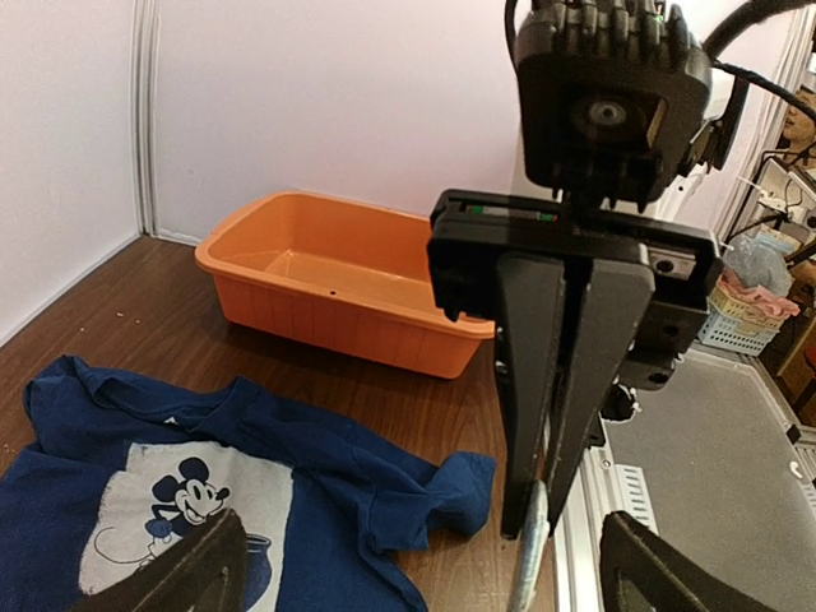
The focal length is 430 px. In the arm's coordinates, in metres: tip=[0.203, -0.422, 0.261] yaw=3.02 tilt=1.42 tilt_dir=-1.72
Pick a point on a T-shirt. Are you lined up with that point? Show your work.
T-shirt: pixel (137, 458)
Spot straight below the gripper: below the picture
Gap right in the picture ≈ -0.234 m
Gap up in the picture ≈ 0.154 m
Picture right, in the arm's axes = (cos(yaw), sin(yaw)) = (cos(3.02), sin(3.02)) = (-0.993, 0.121)
Picture up, in the arm's axes = (-sin(yaw), cos(yaw)) = (-0.121, -0.993)
Move = gap right · picture right + gap up · picture up = -0.234 · (-0.993, 0.121) + 0.154 · (-0.121, -0.993) = (0.214, -0.181) m
Goal = tip + move = (0.203, -0.422) + (0.214, -0.181) = (0.417, -0.603) m
Length of the move = √(0.214² + (-0.181)²) = 0.280 m
Lined up (within 0.02 m)? 0.280 ≥ 0.02, so no
